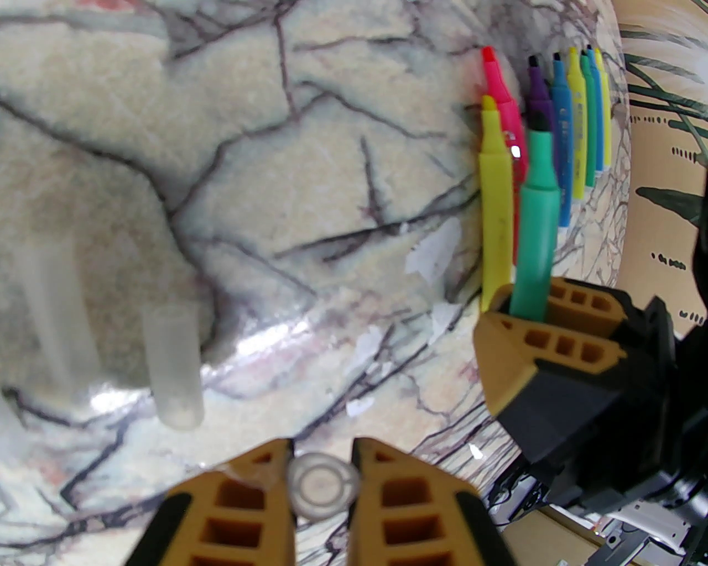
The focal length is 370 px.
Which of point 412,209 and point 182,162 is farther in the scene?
point 412,209

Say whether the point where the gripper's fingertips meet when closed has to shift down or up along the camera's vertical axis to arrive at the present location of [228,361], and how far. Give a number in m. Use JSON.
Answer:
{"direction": "up", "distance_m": 0.018}

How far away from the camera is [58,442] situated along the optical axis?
8.3cm

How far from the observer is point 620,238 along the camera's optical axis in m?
0.406

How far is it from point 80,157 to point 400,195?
0.105m

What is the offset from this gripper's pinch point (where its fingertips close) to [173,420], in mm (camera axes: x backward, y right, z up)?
(-10, -41, -1)

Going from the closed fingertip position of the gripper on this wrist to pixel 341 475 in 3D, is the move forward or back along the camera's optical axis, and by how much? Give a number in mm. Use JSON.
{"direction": "back", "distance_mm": 25}

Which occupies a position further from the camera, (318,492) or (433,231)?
(433,231)

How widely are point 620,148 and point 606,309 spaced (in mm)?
374

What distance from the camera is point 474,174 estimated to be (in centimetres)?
15.2

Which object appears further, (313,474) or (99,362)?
(99,362)

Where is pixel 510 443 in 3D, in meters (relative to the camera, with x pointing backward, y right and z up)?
(-0.323, 0.203, -0.184)

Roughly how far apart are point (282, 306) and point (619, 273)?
26.33 inches

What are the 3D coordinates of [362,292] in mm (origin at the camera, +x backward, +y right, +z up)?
(-133, 15, -7)

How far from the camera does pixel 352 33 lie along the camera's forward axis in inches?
3.94

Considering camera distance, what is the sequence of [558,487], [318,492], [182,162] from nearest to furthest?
1. [318,492]
2. [182,162]
3. [558,487]

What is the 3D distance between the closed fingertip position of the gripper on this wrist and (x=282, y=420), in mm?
41

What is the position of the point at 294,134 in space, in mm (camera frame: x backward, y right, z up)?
(-102, -8, 40)

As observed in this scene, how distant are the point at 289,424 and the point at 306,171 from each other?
0.303 ft

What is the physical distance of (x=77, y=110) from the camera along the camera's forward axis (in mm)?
67

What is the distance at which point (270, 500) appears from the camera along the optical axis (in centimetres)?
6.1

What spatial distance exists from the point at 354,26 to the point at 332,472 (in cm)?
12.5

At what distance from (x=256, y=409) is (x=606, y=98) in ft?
1.186

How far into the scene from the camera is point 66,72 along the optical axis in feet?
0.202

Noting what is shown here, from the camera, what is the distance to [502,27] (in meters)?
0.139

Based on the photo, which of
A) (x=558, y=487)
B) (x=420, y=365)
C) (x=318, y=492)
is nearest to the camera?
(x=318, y=492)

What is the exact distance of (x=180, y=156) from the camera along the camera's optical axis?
3.38 inches
